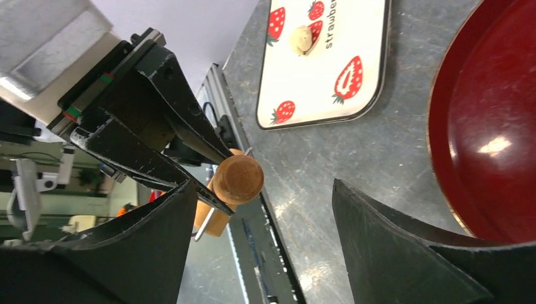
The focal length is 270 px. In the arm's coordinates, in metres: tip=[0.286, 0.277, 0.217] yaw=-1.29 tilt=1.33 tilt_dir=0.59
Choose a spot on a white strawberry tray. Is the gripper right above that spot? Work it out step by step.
White strawberry tray: pixel (320, 85)
Spot straight below the gripper: (429, 207)
Error right in the image ≈ -0.124 m
Error up in the image ≈ 0.194 m
Image right, in the arm's axes = (cos(yaw), sin(yaw)) = (cos(-1.29), sin(-1.29)) = (0.277, -0.961)
Image up, in the arm's axes = (-sin(yaw), cos(yaw)) = (0.961, 0.277)
Move = error right * image right + error up * image up = -0.124 * (0.277, -0.961) + 0.194 * (0.961, 0.277) = (0.152, 0.173) m
Goal = tip + move = (0.286, 0.277) + (0.152, 0.173) = (0.438, 0.450) m
Distance to move = sqrt(0.152^2 + 0.173^2) = 0.230 m
Lined up (within 0.02 m)? 0.230 >= 0.02, so no
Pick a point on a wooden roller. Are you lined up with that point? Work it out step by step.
Wooden roller: pixel (237, 182)
Spot straight below the gripper: (429, 207)
Error right in the image ≈ -0.010 m
Error up in the image ≈ 0.002 m
Image right, in the arm's axes = (cos(yaw), sin(yaw)) = (cos(-1.29), sin(-1.29)) = (0.277, -0.961)
Image up, in the arm's axes = (-sin(yaw), cos(yaw)) = (0.961, 0.277)
Move = error right * image right + error up * image up = -0.010 * (0.277, -0.961) + 0.002 * (0.961, 0.277) = (-0.001, 0.010) m
Goal = tip + move = (0.286, 0.277) + (-0.001, 0.010) = (0.285, 0.287) m
Distance to move = sqrt((-0.001)^2 + 0.010^2) = 0.010 m
Lined up (within 0.02 m)? 0.010 < 0.02, so yes
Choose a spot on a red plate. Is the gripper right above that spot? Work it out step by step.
Red plate: pixel (483, 102)
Spot straight below the gripper: (429, 207)
Error right in the image ≈ 0.063 m
Error up in the image ≈ 0.089 m
Image right, in the arm's axes = (cos(yaw), sin(yaw)) = (cos(-1.29), sin(-1.29)) = (0.277, -0.961)
Image up, in the arm's axes = (-sin(yaw), cos(yaw)) = (0.961, 0.277)
Move = error right * image right + error up * image up = 0.063 * (0.277, -0.961) + 0.089 * (0.961, 0.277) = (0.103, -0.036) m
Goal = tip + move = (0.286, 0.277) + (0.103, -0.036) = (0.389, 0.241) m
Distance to move = sqrt(0.103^2 + (-0.036)^2) = 0.109 m
Lined up (within 0.02 m)? 0.109 >= 0.02, so no
